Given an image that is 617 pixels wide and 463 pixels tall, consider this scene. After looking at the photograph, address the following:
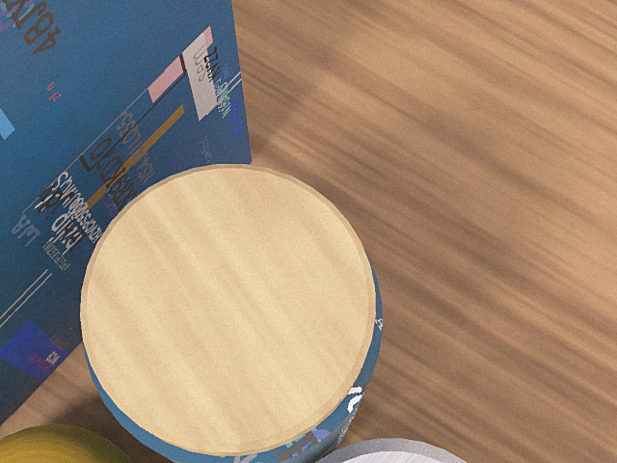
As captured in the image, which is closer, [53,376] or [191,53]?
[191,53]

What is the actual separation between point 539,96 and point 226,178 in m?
0.215

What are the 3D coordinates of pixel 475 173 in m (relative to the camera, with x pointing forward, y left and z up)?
(0.425, -0.070, 0.024)

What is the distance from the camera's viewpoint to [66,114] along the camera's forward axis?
26.1 cm

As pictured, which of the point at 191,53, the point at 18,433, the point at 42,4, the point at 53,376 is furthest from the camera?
the point at 53,376

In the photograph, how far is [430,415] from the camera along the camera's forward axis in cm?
39.6

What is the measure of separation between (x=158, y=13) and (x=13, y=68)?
0.169ft

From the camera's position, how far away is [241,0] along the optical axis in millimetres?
448

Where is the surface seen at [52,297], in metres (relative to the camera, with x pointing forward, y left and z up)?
(0.343, 0.087, -0.022)

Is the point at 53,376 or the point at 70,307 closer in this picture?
the point at 70,307

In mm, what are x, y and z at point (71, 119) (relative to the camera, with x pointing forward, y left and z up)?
(266, 62, 29)

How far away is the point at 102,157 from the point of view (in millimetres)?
298

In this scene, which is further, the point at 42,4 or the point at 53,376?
the point at 53,376

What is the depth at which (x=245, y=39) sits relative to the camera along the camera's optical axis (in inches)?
17.41

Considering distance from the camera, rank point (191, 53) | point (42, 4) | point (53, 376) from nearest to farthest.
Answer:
point (42, 4) → point (191, 53) → point (53, 376)

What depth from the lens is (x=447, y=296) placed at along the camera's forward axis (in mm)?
410

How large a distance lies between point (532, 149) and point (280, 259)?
0.668 feet

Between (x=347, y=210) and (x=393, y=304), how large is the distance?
1.72 inches

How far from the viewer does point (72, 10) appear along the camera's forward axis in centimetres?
23.0

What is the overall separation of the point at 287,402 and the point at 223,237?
0.045m

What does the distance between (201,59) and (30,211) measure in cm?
7.0

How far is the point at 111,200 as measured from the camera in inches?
12.85

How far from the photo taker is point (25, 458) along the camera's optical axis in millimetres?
333
